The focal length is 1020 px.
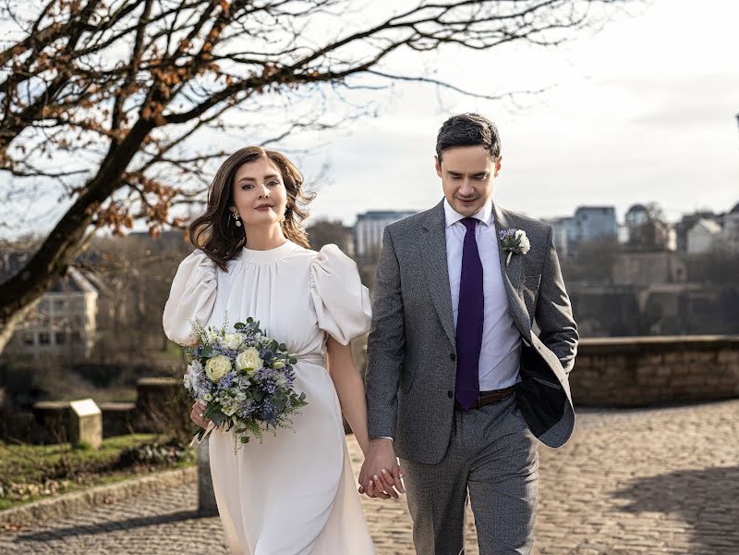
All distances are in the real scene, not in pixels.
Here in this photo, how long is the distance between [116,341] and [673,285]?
3792cm

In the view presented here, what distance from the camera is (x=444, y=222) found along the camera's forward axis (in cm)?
381

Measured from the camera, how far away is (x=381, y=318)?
147 inches

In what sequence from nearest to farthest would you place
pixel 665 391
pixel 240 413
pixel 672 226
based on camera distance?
pixel 240 413 → pixel 665 391 → pixel 672 226

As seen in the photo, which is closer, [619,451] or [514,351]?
[514,351]

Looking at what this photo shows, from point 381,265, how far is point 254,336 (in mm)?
615

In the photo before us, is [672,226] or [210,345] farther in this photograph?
[672,226]

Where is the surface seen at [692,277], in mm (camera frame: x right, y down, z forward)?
(23318, 34, 73939)

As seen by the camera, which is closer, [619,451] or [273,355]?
[273,355]

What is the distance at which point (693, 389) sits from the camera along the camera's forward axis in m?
15.8

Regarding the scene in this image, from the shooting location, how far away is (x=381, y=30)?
11.5 metres

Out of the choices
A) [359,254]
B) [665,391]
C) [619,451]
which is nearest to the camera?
[619,451]

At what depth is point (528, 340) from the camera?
3611mm

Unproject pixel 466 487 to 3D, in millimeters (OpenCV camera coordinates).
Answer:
(357, 768, 3753)

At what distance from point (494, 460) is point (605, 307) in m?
64.3

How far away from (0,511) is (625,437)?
23.0ft

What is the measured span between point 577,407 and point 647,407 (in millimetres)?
1029

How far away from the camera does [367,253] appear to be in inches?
1855

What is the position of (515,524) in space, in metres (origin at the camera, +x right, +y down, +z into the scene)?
(0.50, 0.84, 3.51)

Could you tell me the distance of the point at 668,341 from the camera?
1547cm

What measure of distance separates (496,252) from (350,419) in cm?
83

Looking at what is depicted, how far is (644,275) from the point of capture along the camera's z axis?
7155cm

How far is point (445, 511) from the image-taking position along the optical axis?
3.75 m
